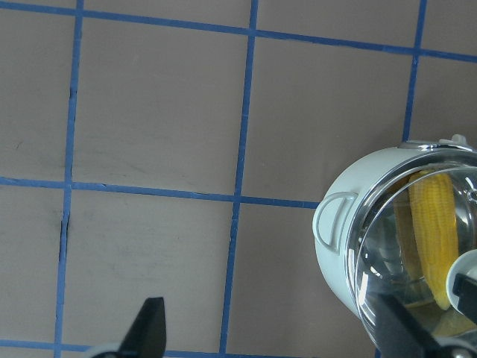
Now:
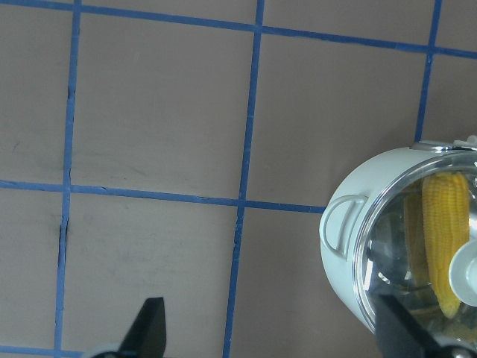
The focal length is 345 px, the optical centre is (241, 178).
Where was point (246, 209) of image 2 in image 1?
[241, 204]
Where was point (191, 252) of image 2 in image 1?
[188, 247]
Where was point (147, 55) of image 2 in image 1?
[146, 57]
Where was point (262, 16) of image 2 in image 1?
[256, 20]
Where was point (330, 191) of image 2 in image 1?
[322, 187]
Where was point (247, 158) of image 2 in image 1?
[242, 156]
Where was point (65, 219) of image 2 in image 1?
[66, 215]
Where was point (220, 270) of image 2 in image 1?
[217, 264]
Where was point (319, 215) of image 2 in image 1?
[313, 210]
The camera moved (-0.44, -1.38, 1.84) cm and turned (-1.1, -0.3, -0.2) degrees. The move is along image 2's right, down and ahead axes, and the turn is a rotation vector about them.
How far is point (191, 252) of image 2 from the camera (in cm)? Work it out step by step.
Same point in image 1: (188, 247)
Lens distortion: small
With the camera's turn undone = (188, 247) rotated by (1.1, 0.3, 0.2) degrees = (190, 240)
Parallax in y = 240 - 252 = -12 px
Pixels from centre = 240 - 178 = 62 px
Depth = (focal length * move down - pixels from centre * move ahead) / parallax = (345 * (-1.38) - 62 * 1.84) / (-12) = (-476.1 - 114.08) / (-12) = -590.18 / (-12) = 49.2 cm
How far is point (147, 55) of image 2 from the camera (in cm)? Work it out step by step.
Same point in image 1: (146, 57)
Lens distortion: small
With the camera's turn undone = (146, 57) rotated by (1.1, 0.3, 0.2) degrees = (148, 49)
Parallax in y = 49 - 55 = -6 px, too small to triangulate
Depth by eye: about 46.2 cm
